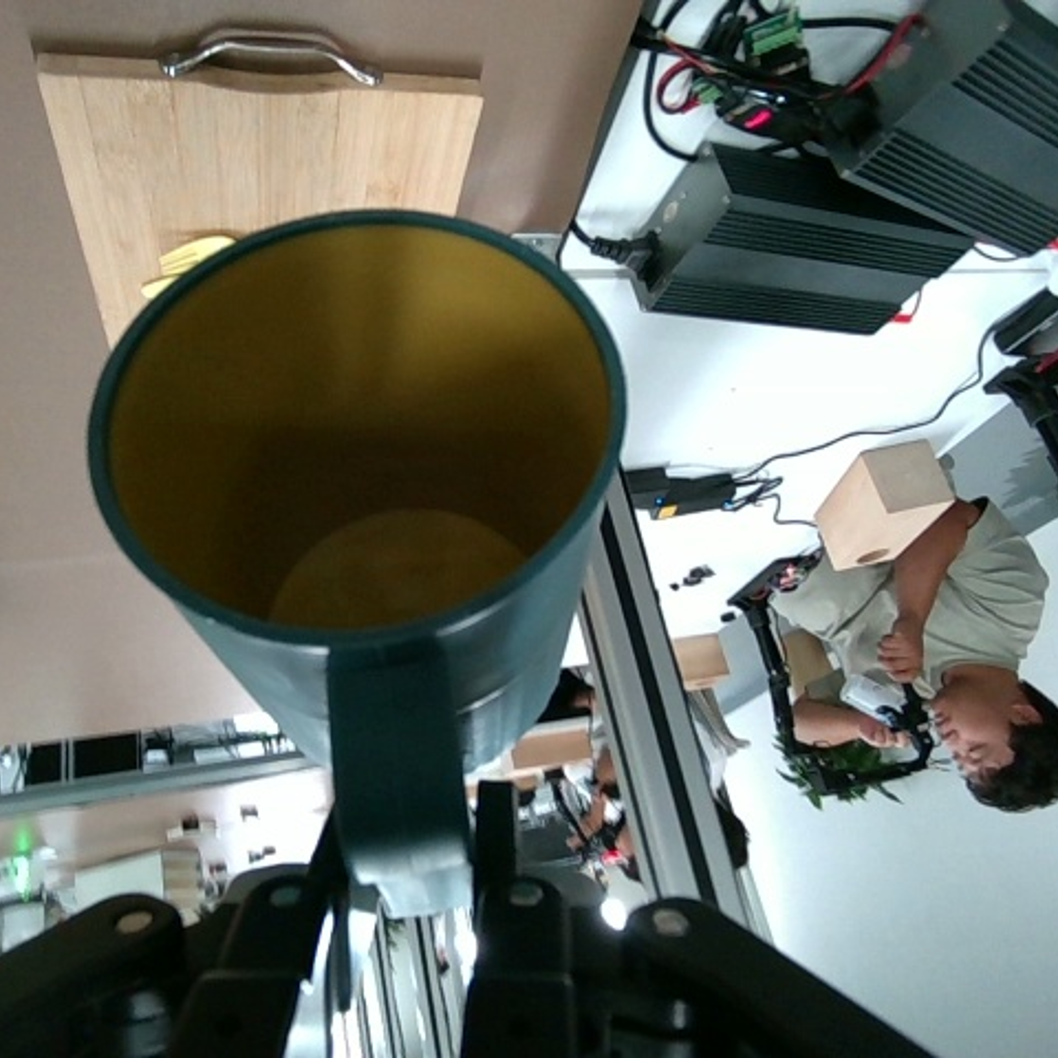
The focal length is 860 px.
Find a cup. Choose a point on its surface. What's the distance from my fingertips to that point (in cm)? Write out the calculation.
Where the fingertips would meet: pixel (425, 861), depth ≈ 16.4 cm
Cup: pixel (362, 508), depth ≈ 20.5 cm
Forward = object depth - fingertip depth = 20.5 - 16.4 = 4.1 cm
Right of the fingertips ≈ -1.7 cm
Down from the fingertips ≈ -7.0 cm
Straight-line distance = √(forward² + right² + down²) = √(4.1² + (-1.7)² + (-7.0)²) = 8.3 cm
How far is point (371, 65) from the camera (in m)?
0.480
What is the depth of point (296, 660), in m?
0.115
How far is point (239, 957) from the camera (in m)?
0.104
